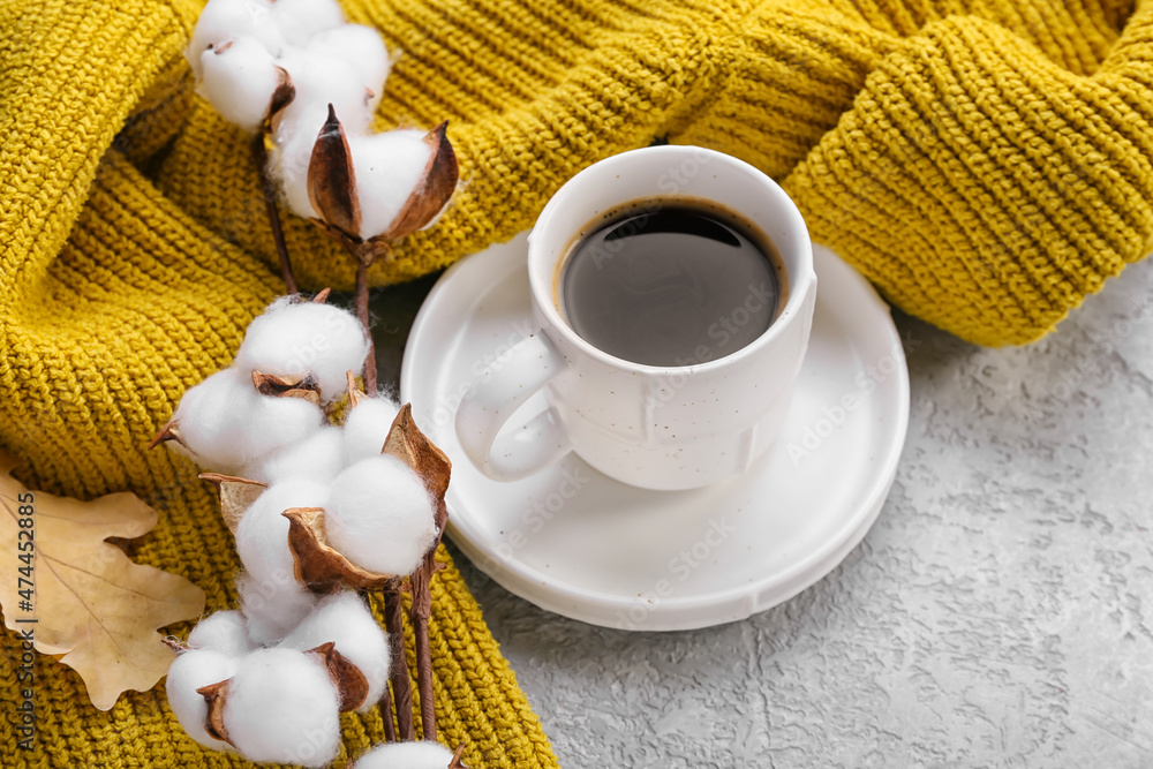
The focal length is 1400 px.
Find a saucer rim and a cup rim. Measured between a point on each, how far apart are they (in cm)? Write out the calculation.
Saucer rim: pixel (673, 605), depth ≈ 40.0 cm
Cup rim: pixel (723, 361), depth ≈ 35.1 cm
Difference across the image ≈ 6.9 cm
Depth difference = 40.0 - 35.1 = 4.9 cm
Total distance = √(difference across the image² + depth difference²) = √(6.9² + 4.9²) = 8.5 cm
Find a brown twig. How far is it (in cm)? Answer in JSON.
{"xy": [423, 626], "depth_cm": 36.2}
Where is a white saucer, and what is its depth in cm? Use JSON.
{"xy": [667, 529], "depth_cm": 41.5}
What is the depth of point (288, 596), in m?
0.341
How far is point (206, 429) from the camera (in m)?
0.363
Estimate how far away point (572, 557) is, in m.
0.411
